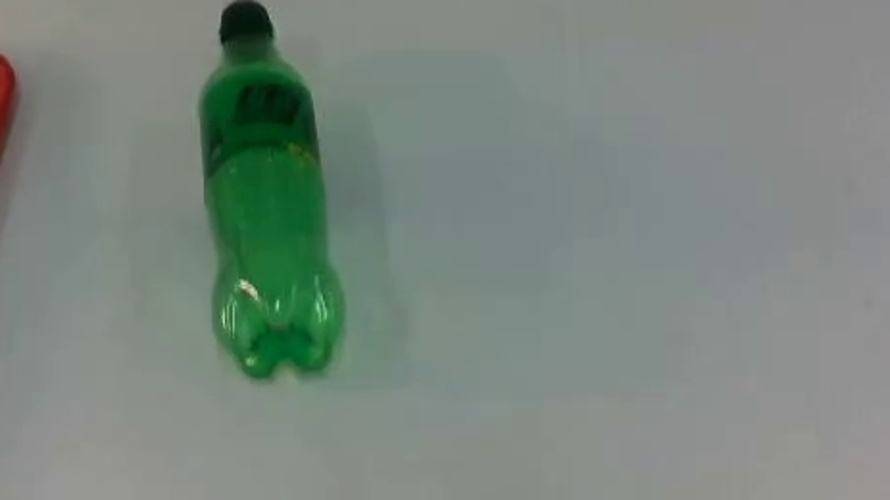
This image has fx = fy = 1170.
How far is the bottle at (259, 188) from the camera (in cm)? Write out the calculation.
Real size ~ 5.7 cm
Edges: (207, 192), (324, 184)
Size in pixels = sqrt((324 - 207)**2 + (192 - 184)**2) = 117 px
Distance from the camera = focal length * real size / size in pixels = 1170 * 5.7 / 117 = 57.0 cm
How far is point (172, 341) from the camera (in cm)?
56.9
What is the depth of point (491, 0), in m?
0.721
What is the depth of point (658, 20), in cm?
69.9
